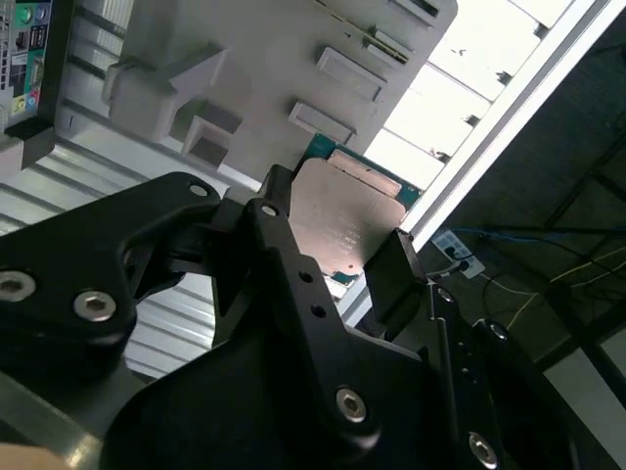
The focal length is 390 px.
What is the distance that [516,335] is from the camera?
1583mm

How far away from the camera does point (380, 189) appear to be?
14.3 centimetres

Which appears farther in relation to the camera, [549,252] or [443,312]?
[549,252]

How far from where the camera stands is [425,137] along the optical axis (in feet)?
1.128

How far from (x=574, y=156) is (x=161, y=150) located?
48.51 inches

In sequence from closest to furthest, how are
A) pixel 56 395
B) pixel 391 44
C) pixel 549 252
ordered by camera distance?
1. pixel 56 395
2. pixel 391 44
3. pixel 549 252

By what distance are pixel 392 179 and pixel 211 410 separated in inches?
4.14

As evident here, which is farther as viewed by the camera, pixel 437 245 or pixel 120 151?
pixel 437 245

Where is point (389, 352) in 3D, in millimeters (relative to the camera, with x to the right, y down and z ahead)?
(18, 28, 91)

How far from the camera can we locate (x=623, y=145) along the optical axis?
3.690 feet

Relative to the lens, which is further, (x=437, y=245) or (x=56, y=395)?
(x=437, y=245)

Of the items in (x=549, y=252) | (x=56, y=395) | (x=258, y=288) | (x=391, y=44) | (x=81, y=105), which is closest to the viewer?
(x=56, y=395)

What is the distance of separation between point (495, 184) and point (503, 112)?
0.973m

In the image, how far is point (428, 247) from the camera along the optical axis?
135.2cm

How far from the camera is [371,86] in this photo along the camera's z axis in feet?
1.003

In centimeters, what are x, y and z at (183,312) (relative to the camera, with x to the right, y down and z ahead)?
(-15.7, 9.9, 47.3)

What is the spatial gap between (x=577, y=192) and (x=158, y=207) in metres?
1.406

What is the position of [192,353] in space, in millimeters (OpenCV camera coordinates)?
(-159, 162, 513)

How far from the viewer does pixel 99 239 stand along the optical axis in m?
0.075

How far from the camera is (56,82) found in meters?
0.314

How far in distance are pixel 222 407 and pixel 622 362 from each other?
4.672 ft

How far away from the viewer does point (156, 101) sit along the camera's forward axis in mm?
193

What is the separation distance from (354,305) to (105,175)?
29.9 centimetres
